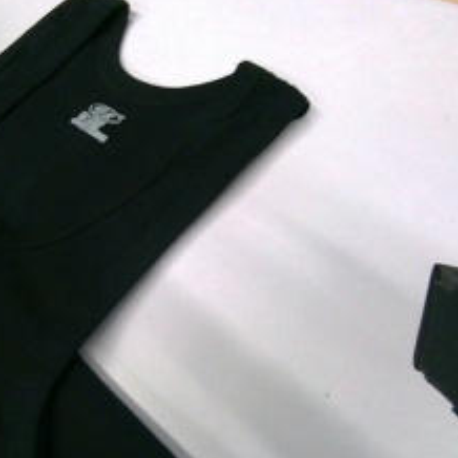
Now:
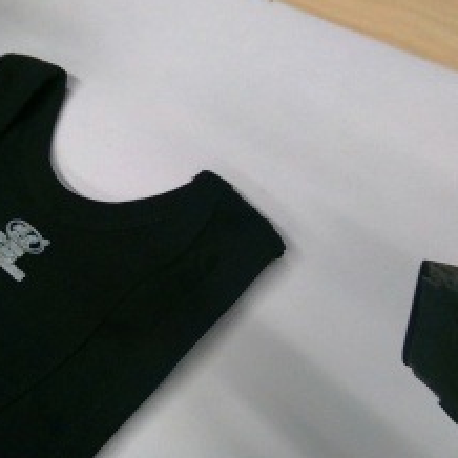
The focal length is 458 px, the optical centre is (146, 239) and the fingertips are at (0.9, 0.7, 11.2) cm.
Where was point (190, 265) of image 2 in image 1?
[237, 121]
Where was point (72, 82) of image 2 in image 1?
[133, 15]
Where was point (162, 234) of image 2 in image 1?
[215, 103]
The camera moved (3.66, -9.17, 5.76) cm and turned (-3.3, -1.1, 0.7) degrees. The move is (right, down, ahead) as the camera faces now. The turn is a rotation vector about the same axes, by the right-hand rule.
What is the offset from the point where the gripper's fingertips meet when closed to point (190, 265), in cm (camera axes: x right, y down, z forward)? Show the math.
In image 1: (237, 121)
Lens distortion: small
Corrected for the turn = (237, 121) rotated by (3.3, 1.1, -0.7) degrees = (246, 91)
Shift in y = 91 − 265 = -174 px
Pixels from centre = 91 − 239 = -148 px
Depth = (focal length × move down − pixels from centre × move ahead) ÷ shift = (458 × (-9.17) − (-148) × 5.76) ÷ (-174) = (-4199.86 − (-852.48)) ÷ (-174) = -3347.38 ÷ (-174) = 19.2 cm
Right of the camera = (x − centre x) × depth ÷ focal length = (190 − 146) × 19.2 ÷ 458 = 1.8 cm
Down from the camera = (y − centre y) × depth ÷ focal length = (265 − 239) × 19.2 ÷ 458 = 1.1 cm
From the fingertips = (right, down, depth) − fingertips = (1.8, 1.1, 19.2) − (0.9, 0.7, 11.2) = (0.9, 0.4, 8.0) cm
Between the fingers? no
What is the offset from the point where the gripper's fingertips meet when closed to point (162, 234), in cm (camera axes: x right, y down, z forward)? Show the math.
In image 1: (215, 103)
Lens distortion: small
Corrected for the turn = (215, 103) rotated by (3.3, 1.1, -0.7) degrees = (224, 72)
Shift in y = 72 − 234 = -162 px
Pixels from centre = 72 − 239 = -167 px
Depth = (focal length × move down − pixels from centre × move ahead) ÷ shift = (458 × (-9.17) − (-167) × 5.76) ÷ (-162) = (-4199.86 − (-961.92)) ÷ (-162) = -3237.94 ÷ (-162) = 20.0 cm
Right of the camera = (x − centre x) × depth ÷ focal length = (162 − 146) × 20.0 ÷ 458 = 0.7 cm
Down from the camera = (y − centre y) × depth ÷ focal length = (234 − 239) × 20.0 ÷ 458 = -0.2 cm
From the fingertips = (right, down, depth) − fingertips = (0.7, -0.2, 20.0) − (0.9, 0.7, 11.2) = (-0.2, -0.9, 8.8) cm
Between the fingers? no
